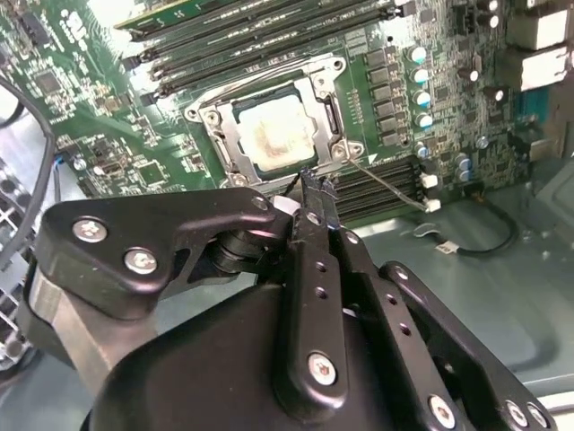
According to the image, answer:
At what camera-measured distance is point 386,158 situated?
0.794 feet

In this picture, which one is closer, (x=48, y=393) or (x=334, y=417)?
(x=334, y=417)

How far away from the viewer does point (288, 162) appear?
23.4 centimetres

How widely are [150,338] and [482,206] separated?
0.245 meters

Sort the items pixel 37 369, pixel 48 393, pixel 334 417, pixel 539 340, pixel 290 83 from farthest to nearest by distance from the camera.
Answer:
pixel 37 369 > pixel 48 393 > pixel 290 83 > pixel 539 340 > pixel 334 417

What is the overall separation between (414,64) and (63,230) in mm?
206

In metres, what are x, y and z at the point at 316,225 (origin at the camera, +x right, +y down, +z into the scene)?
(0.010, 0.004, 0.121)

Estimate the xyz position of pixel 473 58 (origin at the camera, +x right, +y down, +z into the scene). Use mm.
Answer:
(111, -91, 207)

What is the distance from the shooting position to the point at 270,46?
0.661ft

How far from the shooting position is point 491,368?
0.089 m

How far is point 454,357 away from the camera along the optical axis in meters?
0.095

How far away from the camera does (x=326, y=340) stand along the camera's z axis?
0.069 metres

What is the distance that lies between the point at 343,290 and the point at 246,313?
0.136 ft

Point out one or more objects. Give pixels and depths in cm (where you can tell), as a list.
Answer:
- cpu cover (327, 112): 21.9 cm
- thin wire lever (387, 185)
- memory sticks (261, 36): 19.8 cm

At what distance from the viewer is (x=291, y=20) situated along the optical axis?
0.638 ft

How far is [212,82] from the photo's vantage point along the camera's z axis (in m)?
0.212

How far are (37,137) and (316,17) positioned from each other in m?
0.203

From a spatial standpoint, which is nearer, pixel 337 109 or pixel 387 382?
pixel 387 382
